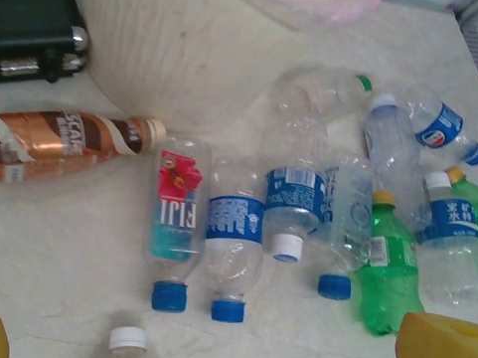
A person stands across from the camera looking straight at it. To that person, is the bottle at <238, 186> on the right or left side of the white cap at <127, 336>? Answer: Left.
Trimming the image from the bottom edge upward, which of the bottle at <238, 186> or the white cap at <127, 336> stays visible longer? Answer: The bottle.
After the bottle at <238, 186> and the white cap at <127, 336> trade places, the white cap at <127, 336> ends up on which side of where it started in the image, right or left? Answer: Right.
